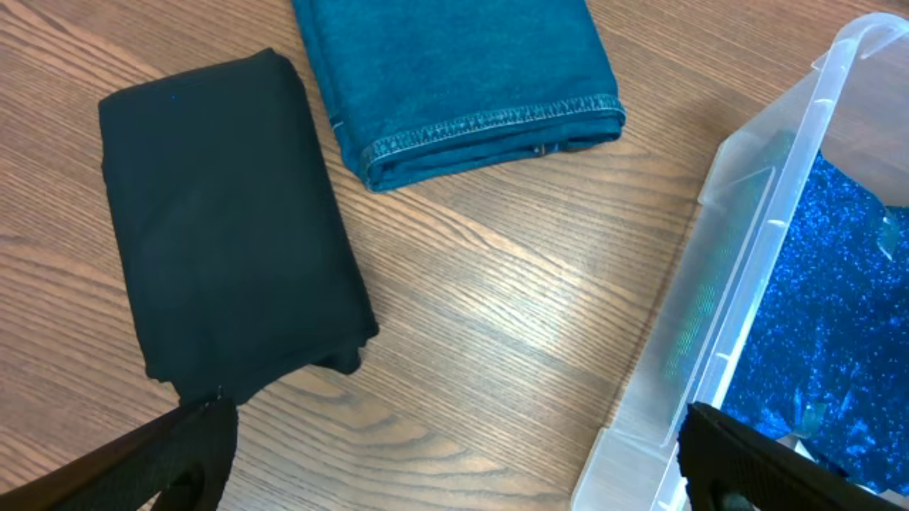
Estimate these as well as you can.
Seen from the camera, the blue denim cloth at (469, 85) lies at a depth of 32 centimeters.
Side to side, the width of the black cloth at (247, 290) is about 15 centimeters.
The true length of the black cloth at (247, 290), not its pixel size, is 23 centimeters.
